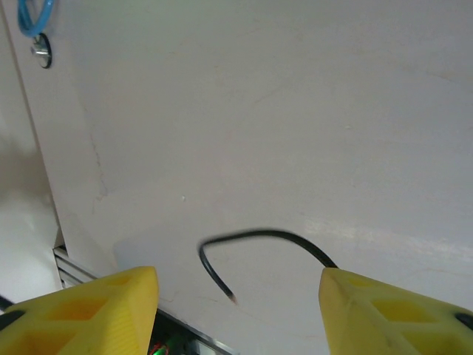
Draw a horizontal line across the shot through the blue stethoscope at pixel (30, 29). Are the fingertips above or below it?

below

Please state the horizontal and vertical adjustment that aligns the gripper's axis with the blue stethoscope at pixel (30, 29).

26.7 centimetres to the left / 7.6 centimetres up

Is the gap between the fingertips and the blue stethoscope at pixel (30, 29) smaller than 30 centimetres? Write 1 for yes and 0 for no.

0

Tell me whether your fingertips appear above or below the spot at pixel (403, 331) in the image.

above

